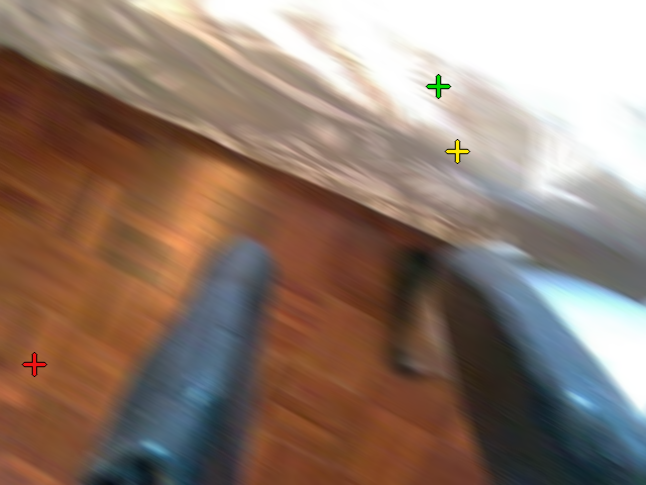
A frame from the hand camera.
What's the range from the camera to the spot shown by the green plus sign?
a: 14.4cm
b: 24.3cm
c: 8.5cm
b
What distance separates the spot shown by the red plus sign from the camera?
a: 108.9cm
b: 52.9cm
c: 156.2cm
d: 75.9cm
d
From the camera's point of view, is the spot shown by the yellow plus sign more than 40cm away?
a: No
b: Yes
a
